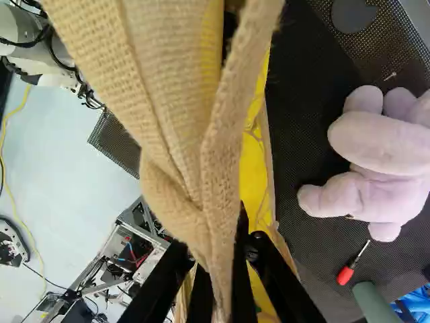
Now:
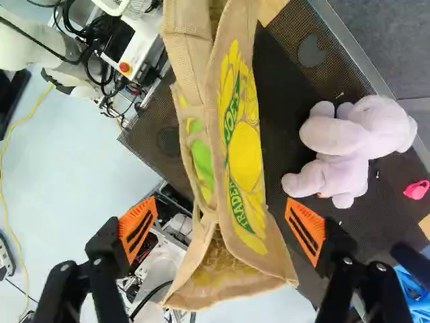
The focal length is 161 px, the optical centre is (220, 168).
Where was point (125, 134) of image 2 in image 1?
[97, 135]
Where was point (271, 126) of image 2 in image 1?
[286, 123]
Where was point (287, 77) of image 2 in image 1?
[313, 50]
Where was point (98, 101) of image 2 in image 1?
[75, 90]
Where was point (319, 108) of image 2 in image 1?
[361, 99]
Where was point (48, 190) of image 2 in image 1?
[50, 183]
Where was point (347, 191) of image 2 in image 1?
[393, 221]
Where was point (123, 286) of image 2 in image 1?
[125, 287]
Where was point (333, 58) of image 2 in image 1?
[384, 20]
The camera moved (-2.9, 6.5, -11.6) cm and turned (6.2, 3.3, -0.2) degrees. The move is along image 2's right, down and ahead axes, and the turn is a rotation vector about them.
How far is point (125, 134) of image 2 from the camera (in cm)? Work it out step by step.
Same point in image 1: (97, 135)
Lens distortion: small
With the camera's turn undone = (97, 135) rotated by (-6.2, -3.3, 0.2) degrees = (84, 151)
Disparity in x = 84 − 125 = -41 px
Pixels from centre = 84 − 220 = -136 px
Depth = (focal length × move right − pixels from centre × move ahead) ÷ disparity = (161 × (-2.9) − (-136) × (-11.6)) ÷ (-41) = (-466.9 − 1577.6) ÷ (-41) = -2044.5 ÷ (-41) = 49.9 cm
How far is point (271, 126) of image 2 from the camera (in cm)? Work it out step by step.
Same point in image 1: (286, 123)
Lens distortion: small
With the camera's turn undone = (286, 123) rotated by (-6.2, -3.3, 0.2) degrees = (274, 142)
Disparity in y = 142 − 126 = 16 px
Pixels from centre = 142 − 168 = -26 px
Depth = (focal length × move down − pixels from centre × move ahead) ÷ disparity = (161 × 6.5 − (-26) × (-11.6)) ÷ 16 = (1046.5 − 301.6) ÷ 16 = 744.9 ÷ 16 = 46.6 cm
